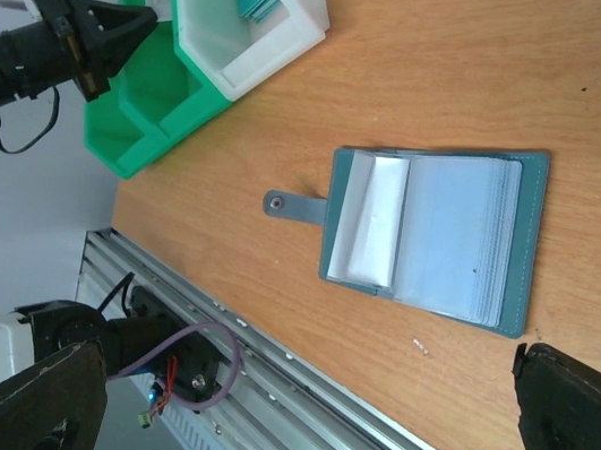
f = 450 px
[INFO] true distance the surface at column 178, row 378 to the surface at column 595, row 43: 46 cm
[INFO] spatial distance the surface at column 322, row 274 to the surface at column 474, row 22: 21 cm
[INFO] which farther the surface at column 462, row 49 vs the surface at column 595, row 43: the surface at column 462, row 49
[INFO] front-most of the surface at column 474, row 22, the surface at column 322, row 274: the surface at column 474, row 22
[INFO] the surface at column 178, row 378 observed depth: 48 cm
